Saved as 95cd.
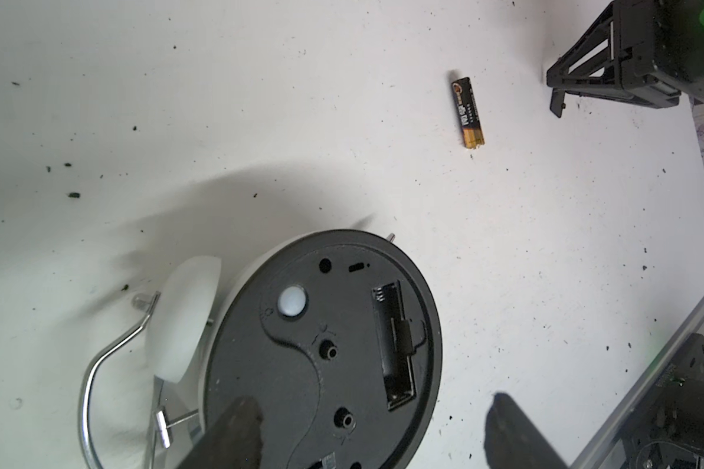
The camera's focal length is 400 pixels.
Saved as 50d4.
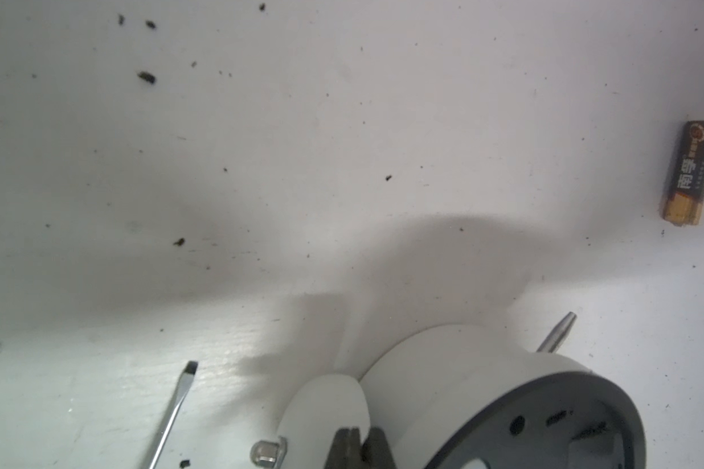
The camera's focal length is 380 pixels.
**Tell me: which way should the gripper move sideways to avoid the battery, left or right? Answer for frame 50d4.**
Left.

